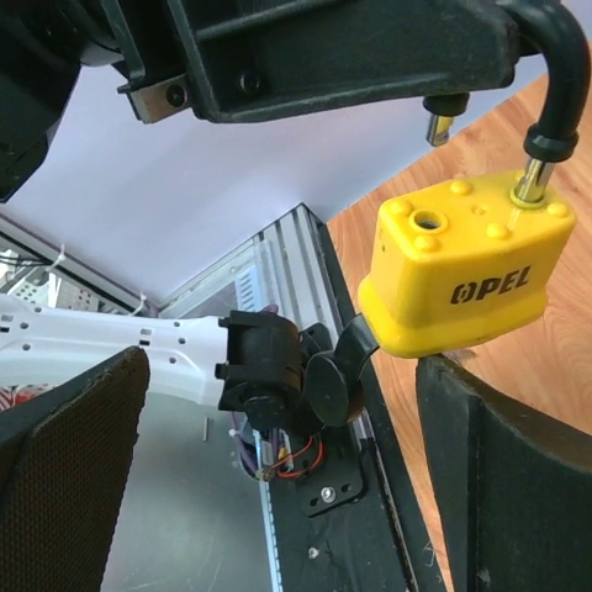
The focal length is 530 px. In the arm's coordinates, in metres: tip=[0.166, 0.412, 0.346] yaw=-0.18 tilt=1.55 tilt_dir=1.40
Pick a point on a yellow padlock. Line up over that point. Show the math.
Yellow padlock: at (470, 243)
Where the gripper would land: (560, 571)
Offset right in the image ≈ 0.061 m (measured in the arm's xy plane; from this camera angle, the point appears left of the landing spot)
Offset up in the image ≈ -0.004 m
Image right, in the arm's axes = (cos(yaw), sin(yaw)) = (cos(-0.18), sin(-0.18)) = (0.984, -0.179)
Image up, in the arm's axes = (-sin(yaw), cos(yaw)) = (0.179, 0.984)
Move = offset right * image right + offset up * image up = 0.061 * (0.984, -0.179) + (-0.004) * (0.179, 0.984) = (0.059, -0.015) m
New position = tip + move = (0.166, 0.412) + (0.059, -0.015) = (0.225, 0.397) m
Distance to move = sqrt(0.059^2 + (-0.015)^2) = 0.061 m
Already lined up (within 0.02 m)? 0.061 >= 0.02, so no
